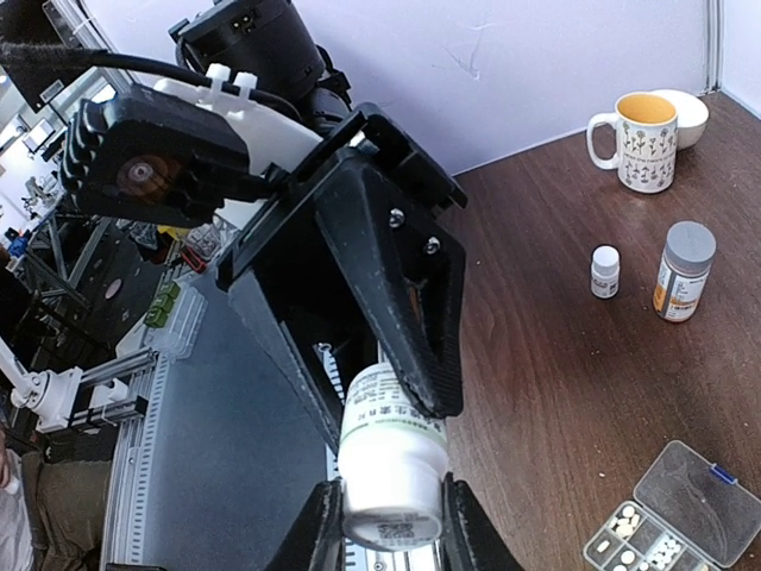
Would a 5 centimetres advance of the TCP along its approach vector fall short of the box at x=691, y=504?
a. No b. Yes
b
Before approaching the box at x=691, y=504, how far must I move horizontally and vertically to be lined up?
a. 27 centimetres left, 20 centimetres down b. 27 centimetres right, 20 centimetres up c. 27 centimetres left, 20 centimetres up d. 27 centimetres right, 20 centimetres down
d
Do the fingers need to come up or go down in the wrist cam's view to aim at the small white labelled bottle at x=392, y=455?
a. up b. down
a
